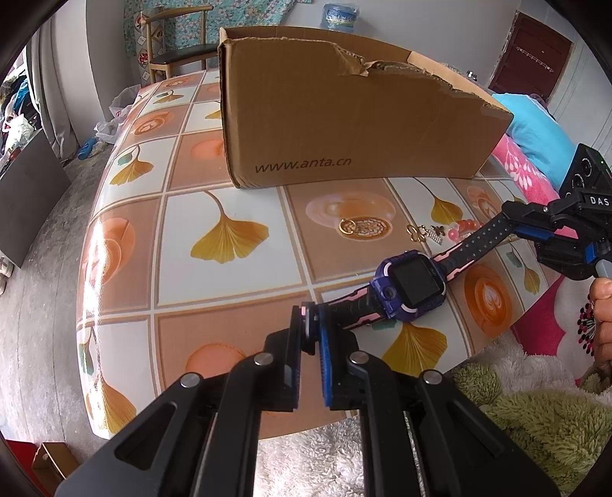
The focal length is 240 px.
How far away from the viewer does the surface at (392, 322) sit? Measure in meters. 0.135m.
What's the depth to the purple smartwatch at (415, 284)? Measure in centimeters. Approximately 12.5cm.
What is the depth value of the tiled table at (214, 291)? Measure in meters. Approximately 0.130m.
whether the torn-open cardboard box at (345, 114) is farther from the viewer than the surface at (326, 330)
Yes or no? Yes.
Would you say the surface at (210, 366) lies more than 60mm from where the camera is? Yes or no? Yes.
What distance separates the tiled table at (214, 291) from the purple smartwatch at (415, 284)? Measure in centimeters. Somewhere around 11.7cm.
